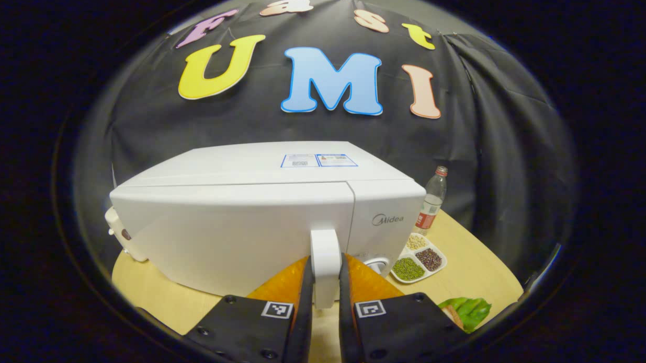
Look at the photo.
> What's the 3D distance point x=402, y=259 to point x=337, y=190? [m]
0.347 meters
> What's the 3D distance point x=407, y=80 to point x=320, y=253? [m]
0.778 meters
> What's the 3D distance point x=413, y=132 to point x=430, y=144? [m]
0.104 meters
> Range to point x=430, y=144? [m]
Roughly 0.601 meters from the viewpoint.
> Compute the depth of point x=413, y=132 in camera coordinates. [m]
Close to 0.588 meters.
